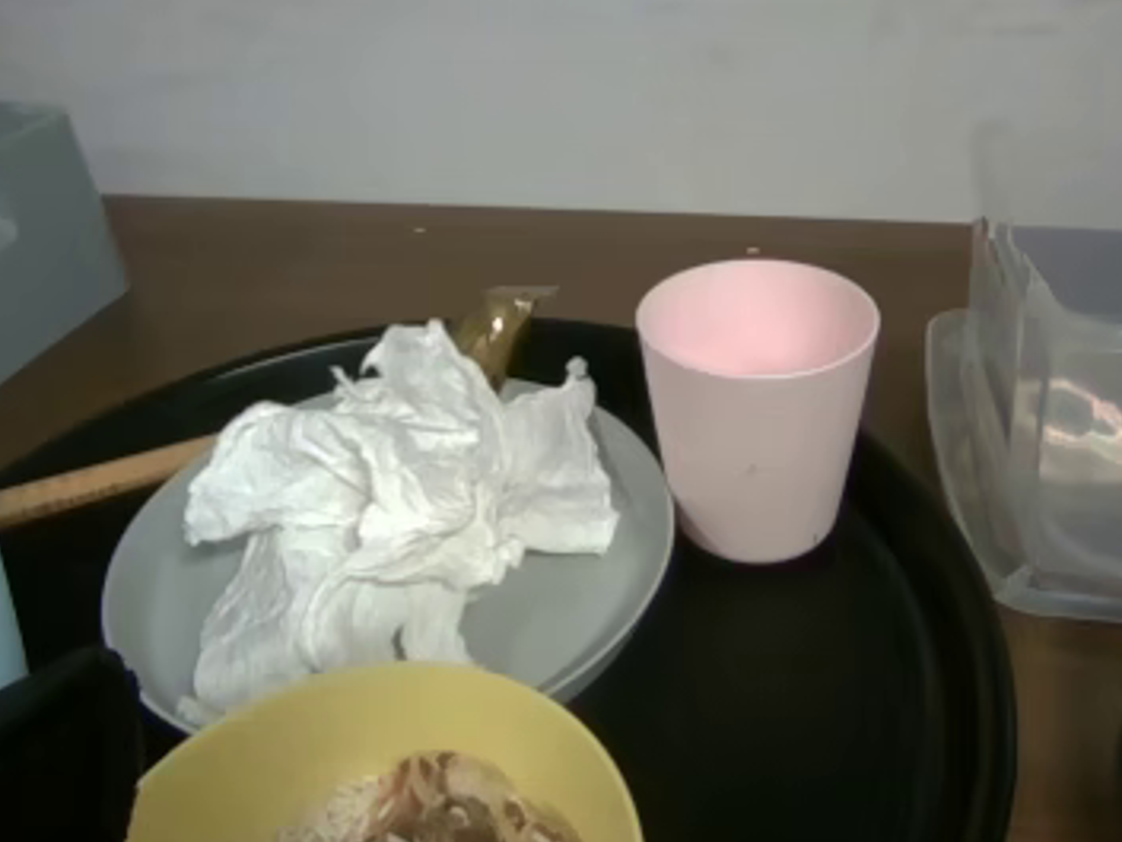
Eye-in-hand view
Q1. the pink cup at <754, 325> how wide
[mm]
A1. About 62 millimetres.

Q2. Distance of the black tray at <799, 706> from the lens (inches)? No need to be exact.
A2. About 12 inches from the camera.

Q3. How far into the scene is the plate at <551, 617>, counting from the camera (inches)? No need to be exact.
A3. 13 inches or so.

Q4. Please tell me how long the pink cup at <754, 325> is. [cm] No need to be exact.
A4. Roughly 10 centimetres.

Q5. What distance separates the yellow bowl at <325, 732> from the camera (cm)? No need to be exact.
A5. It's about 26 centimetres away.

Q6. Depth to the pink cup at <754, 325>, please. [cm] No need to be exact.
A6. I'd estimate 37 centimetres.

